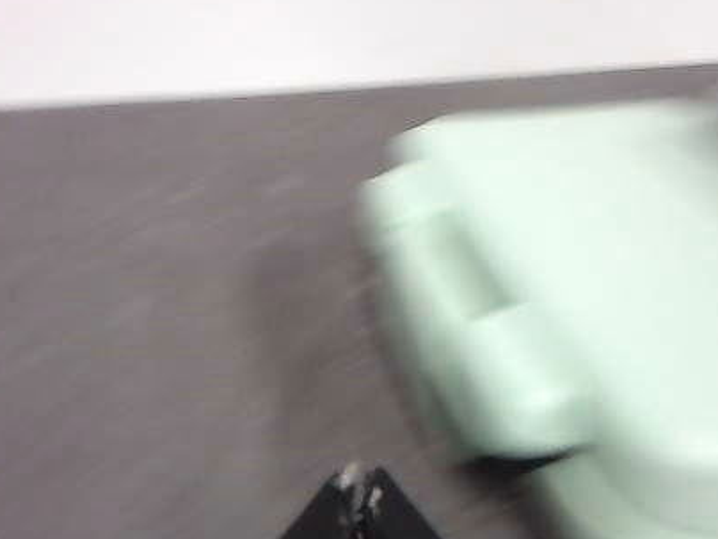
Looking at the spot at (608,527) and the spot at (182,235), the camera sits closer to the spot at (608,527).
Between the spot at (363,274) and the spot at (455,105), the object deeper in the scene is the spot at (455,105).
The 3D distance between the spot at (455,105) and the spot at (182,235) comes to 287 millimeters.
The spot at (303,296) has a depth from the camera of 427 millimeters.
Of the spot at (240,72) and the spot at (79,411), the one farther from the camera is the spot at (240,72).
